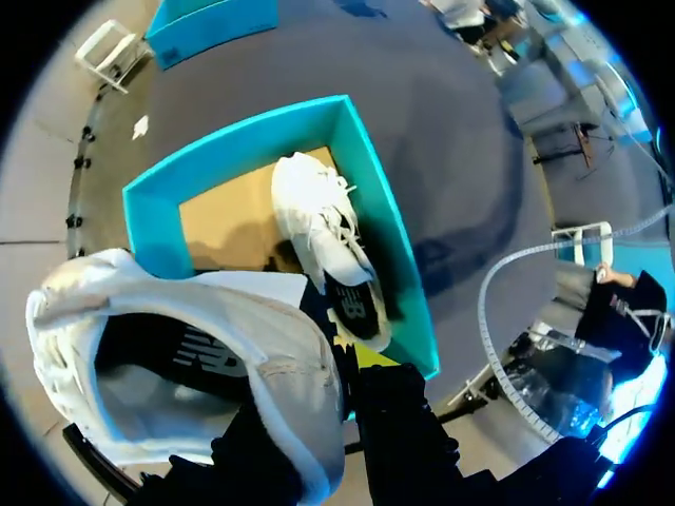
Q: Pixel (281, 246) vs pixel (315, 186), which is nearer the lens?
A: Closer: pixel (315, 186)
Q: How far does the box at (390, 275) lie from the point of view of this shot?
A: Somewhere near 0.295 metres.
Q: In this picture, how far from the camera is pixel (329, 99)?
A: 0.210 metres, roughly.
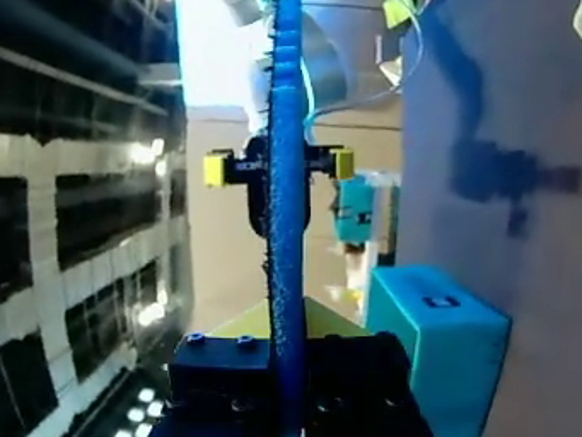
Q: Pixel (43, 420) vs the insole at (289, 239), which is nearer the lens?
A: Closer: the insole at (289, 239)
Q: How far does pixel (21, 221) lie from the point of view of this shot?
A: Somewhere near 3.451 metres.
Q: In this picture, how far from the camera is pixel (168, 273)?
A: 6.790 metres, roughly.
